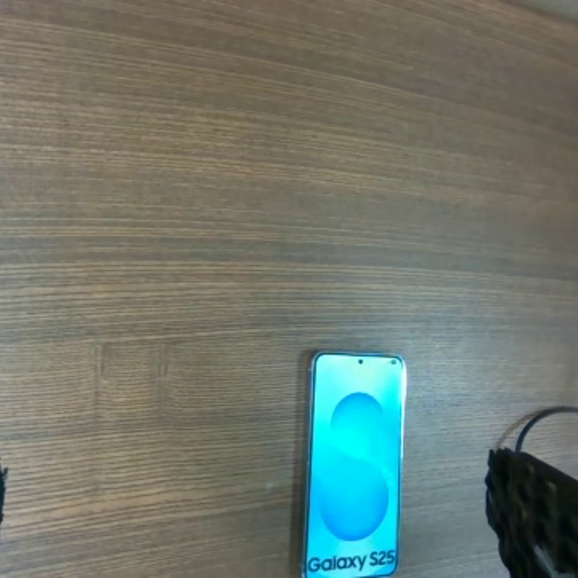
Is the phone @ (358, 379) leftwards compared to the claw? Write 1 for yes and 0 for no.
0

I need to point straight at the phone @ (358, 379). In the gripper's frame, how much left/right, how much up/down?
right: 6.9 cm, down: 13.2 cm

